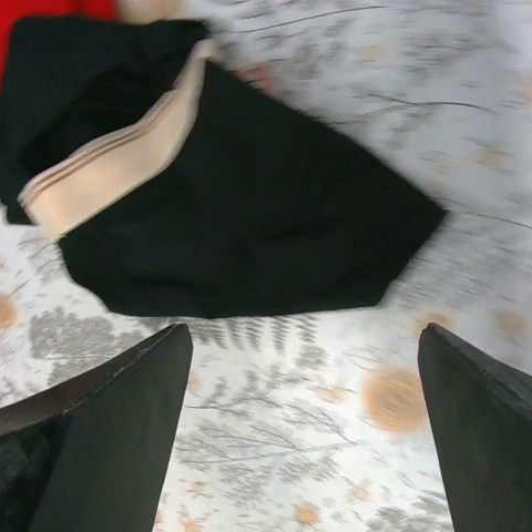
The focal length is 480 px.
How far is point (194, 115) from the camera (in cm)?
25.8
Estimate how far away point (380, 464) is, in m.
0.328
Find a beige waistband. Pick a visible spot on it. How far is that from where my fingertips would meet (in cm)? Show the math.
Where the fingertips would meet: pixel (302, 330), depth ≈ 14.9 cm
Beige waistband: pixel (113, 161), depth ≈ 27.3 cm
Ahead = object depth − fingertip depth = 27.3 − 14.9 = 12.4 cm
Right of the fingertips ≈ -10.8 cm
Down from the fingertips ≈ -8.1 cm
Total distance = √(ahead² + right² + down²) = √(12.4² + (-10.8)² + (-8.1)²) = 18.3 cm
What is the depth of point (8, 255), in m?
0.388
